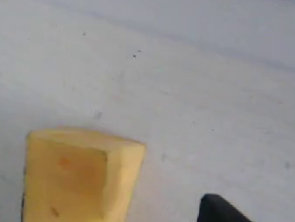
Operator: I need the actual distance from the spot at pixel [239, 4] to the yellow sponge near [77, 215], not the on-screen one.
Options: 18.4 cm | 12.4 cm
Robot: 12.4 cm
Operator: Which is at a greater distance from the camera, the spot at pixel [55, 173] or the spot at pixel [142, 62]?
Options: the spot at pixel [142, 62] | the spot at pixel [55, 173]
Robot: the spot at pixel [142, 62]
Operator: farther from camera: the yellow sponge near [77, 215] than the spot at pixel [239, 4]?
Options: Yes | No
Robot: No
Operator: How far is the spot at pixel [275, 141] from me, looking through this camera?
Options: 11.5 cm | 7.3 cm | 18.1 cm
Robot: 18.1 cm
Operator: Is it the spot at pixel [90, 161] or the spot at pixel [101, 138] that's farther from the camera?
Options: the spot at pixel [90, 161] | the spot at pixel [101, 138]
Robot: the spot at pixel [101, 138]
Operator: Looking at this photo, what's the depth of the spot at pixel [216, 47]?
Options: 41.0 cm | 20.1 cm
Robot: 20.1 cm
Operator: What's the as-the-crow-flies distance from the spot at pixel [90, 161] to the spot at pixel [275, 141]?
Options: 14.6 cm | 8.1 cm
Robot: 8.1 cm
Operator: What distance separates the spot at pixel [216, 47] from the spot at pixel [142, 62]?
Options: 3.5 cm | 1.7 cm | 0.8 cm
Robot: 3.5 cm
